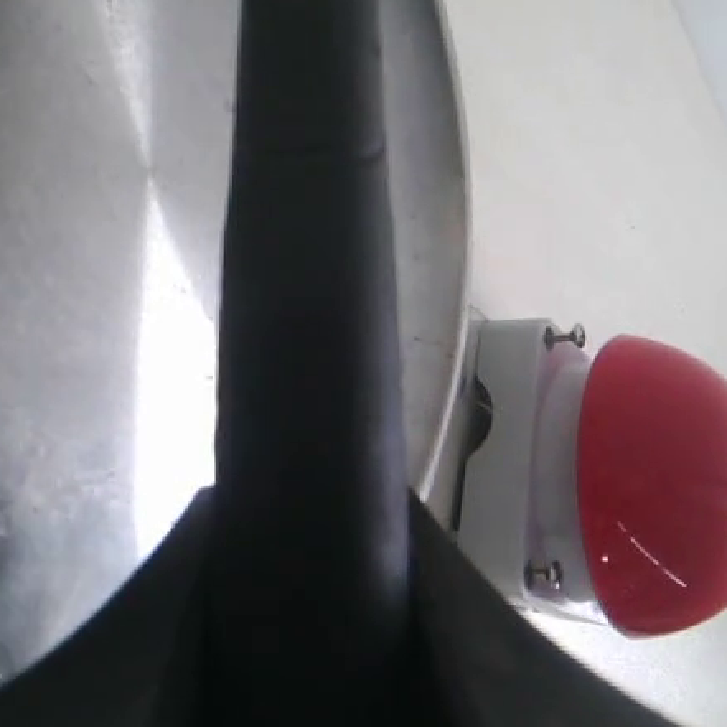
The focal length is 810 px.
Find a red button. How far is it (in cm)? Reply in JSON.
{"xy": [676, 470], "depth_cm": 22.1}
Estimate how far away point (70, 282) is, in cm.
13.2
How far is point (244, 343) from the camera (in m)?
0.08
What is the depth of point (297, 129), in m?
0.08
